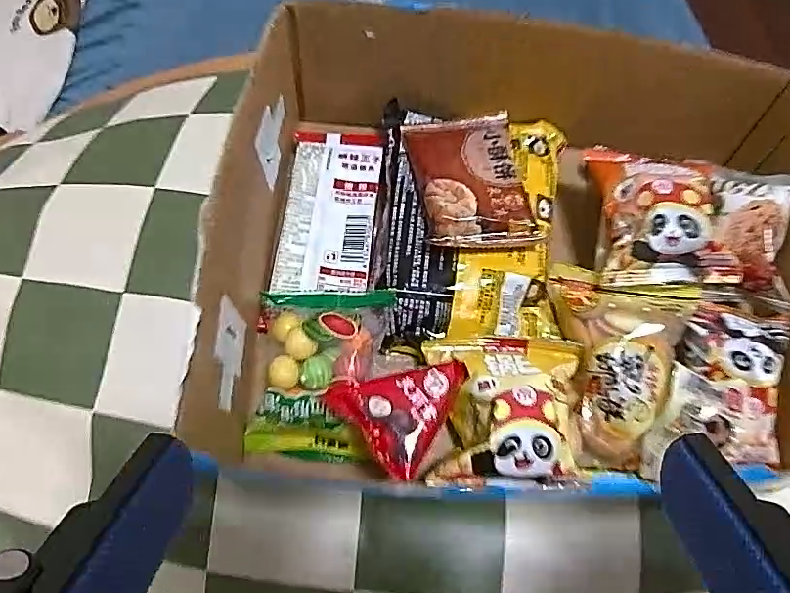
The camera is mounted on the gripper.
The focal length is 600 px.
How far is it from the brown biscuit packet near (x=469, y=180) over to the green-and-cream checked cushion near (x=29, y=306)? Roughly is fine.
About 29 centimeters.
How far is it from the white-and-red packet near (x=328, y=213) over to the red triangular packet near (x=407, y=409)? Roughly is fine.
About 15 centimeters.
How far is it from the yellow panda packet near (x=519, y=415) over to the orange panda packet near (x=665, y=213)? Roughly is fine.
About 14 centimeters.
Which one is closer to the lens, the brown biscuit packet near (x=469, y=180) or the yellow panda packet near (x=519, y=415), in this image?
The yellow panda packet, by the look of it.
